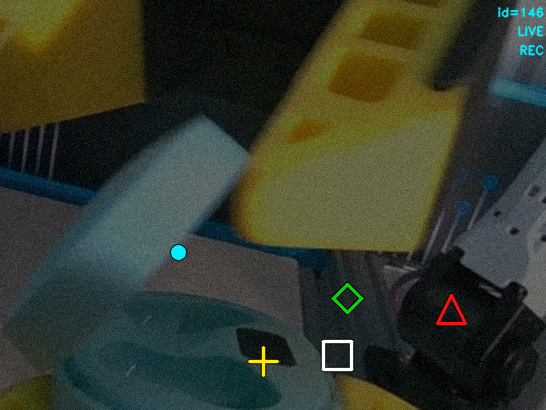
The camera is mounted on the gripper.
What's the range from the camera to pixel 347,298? 26.6 inches
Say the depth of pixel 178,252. 26.2 inches
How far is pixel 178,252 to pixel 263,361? 23.4 inches
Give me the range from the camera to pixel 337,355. 23.3 inches
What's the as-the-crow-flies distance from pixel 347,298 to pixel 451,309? 9.8 inches
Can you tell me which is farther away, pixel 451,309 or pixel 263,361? pixel 451,309
